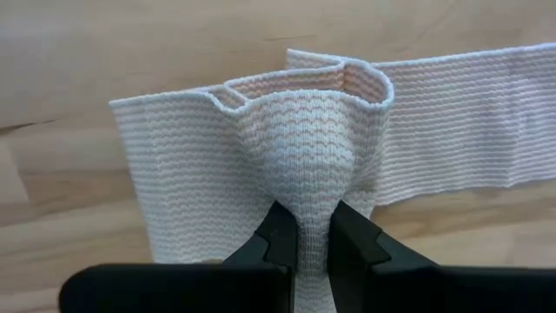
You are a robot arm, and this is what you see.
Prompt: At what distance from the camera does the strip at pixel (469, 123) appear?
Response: 5.8 inches.

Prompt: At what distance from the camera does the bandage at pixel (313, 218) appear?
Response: 3.6 inches.

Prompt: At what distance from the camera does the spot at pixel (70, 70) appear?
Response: 5.0 inches.

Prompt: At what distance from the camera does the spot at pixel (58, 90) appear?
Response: 5.1 inches.

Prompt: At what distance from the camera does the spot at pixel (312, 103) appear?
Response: 3.7 inches.

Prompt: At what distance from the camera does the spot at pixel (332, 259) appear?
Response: 3.4 inches.

